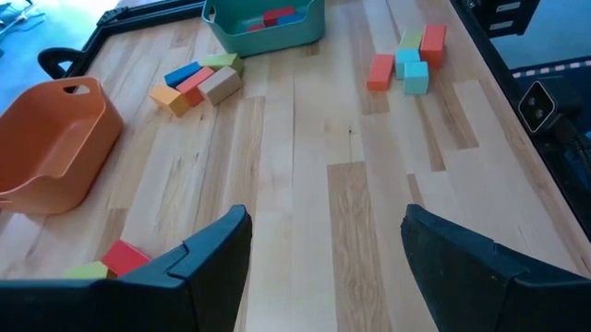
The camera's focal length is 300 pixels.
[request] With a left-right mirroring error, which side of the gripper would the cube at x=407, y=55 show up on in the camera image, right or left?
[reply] left
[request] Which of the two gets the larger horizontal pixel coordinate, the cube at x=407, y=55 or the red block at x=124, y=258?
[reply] the cube
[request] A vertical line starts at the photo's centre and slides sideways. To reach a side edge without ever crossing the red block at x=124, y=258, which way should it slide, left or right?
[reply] right
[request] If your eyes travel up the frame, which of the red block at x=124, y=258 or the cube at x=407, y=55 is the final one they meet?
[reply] the cube
